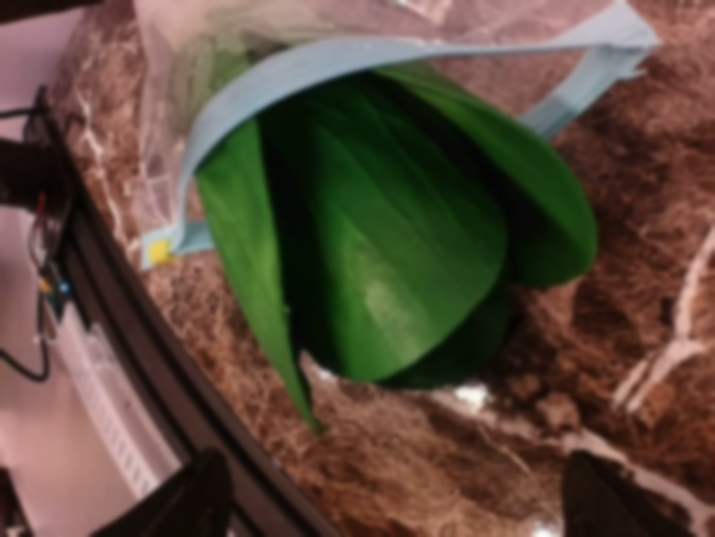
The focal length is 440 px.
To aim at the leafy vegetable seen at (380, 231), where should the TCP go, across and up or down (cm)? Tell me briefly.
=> Approximately 0cm to the left and 6cm up.
